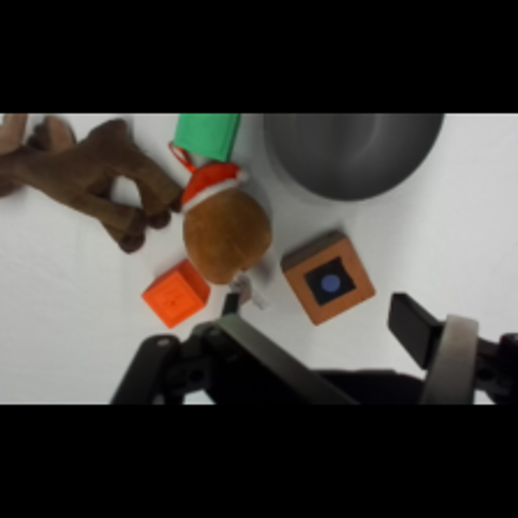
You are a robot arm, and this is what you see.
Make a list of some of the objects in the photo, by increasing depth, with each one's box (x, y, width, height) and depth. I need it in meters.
1. brown stuffed animal: [183, 162, 90, 122]; 0.287 m
2. green block: [173, 113, 67, 49]; 0.288 m
3. brown stuffed animal: [0, 113, 183, 139]; 0.293 m
4. dark gray bowl: [266, 113, 178, 88]; 0.337 m
5. orange cube: [143, 259, 67, 69]; 0.337 m
6. wooden block: [282, 231, 93, 95]; 0.346 m

